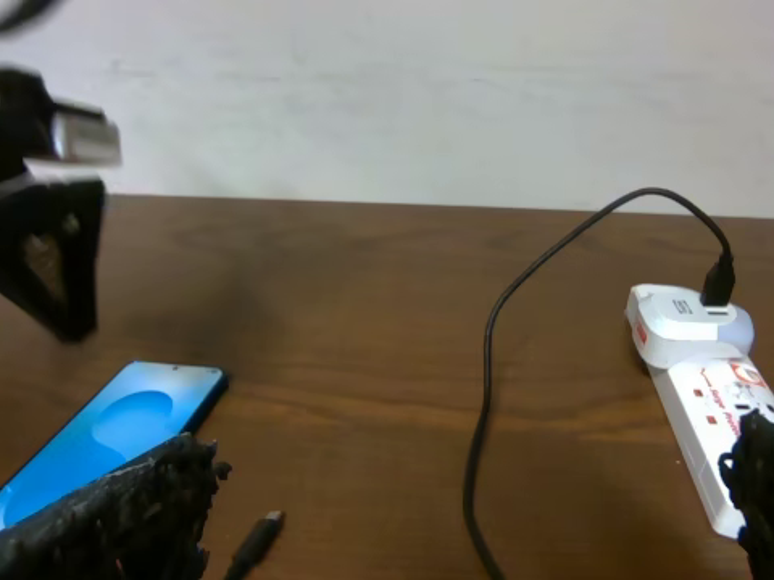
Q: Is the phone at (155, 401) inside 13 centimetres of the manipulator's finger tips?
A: No.
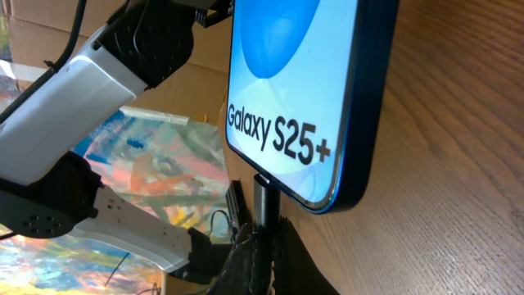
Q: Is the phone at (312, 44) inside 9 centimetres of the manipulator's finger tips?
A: Yes.
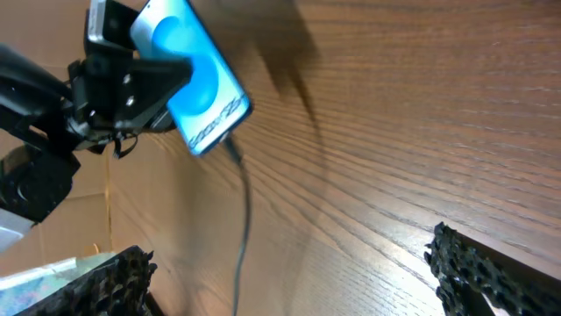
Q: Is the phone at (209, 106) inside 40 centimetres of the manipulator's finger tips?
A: Yes.
